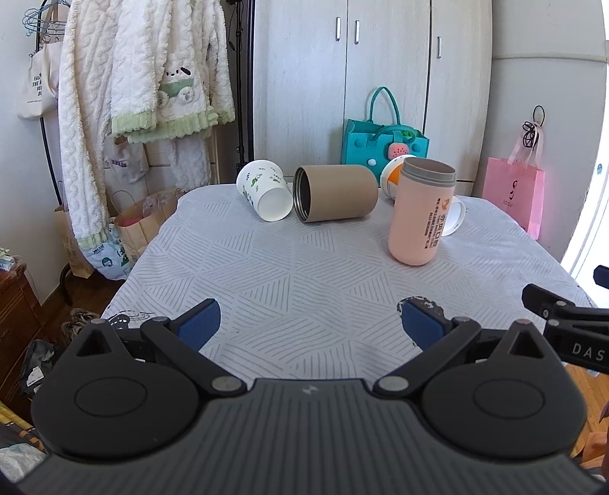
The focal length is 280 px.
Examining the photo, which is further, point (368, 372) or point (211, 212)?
point (211, 212)

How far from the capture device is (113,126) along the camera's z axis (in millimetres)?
517

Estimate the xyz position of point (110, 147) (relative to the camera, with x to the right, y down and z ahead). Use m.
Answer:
(-0.832, -0.372, 0.939)

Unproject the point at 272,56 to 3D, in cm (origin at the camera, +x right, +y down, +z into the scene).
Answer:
(-12.6, -64.0, 85.7)

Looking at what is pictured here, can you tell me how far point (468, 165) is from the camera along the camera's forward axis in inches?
45.43

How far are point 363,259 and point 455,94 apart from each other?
3.524 ft

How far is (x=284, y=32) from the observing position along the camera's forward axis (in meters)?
0.81

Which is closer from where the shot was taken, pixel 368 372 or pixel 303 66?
pixel 368 372

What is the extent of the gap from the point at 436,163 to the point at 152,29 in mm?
667

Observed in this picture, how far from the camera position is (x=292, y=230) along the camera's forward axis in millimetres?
366

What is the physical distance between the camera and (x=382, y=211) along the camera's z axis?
1.409 ft

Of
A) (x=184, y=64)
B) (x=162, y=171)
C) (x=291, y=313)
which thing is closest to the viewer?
(x=291, y=313)

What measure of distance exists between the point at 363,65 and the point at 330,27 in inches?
7.51

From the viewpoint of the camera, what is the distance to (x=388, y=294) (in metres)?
0.26

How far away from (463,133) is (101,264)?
5.440ft

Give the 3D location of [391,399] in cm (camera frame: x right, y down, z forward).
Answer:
(1.9, 3.7, 5.5)

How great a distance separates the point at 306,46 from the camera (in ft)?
2.79

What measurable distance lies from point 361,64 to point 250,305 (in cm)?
99.1

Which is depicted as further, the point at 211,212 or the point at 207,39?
the point at 207,39

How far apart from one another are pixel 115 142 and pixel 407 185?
1140 mm

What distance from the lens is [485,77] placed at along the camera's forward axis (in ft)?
3.08

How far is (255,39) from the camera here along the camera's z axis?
0.81 metres

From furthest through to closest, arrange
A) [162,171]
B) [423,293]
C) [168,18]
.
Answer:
[162,171]
[168,18]
[423,293]
